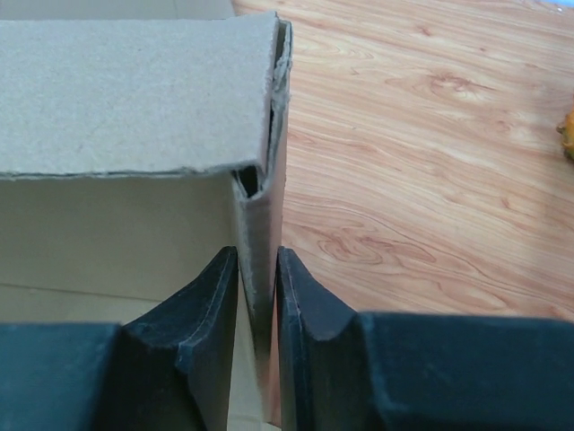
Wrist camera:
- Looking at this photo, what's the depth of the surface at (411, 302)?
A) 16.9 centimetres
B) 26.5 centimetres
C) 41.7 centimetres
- B
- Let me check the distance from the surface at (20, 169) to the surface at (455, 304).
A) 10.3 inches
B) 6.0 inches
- A
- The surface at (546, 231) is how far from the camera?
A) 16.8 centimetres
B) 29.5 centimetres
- B
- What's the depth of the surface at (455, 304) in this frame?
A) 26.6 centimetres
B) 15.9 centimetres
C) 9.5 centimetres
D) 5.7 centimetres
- A
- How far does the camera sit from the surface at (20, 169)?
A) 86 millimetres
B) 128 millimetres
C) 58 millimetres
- A
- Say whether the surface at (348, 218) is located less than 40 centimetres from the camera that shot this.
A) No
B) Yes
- B
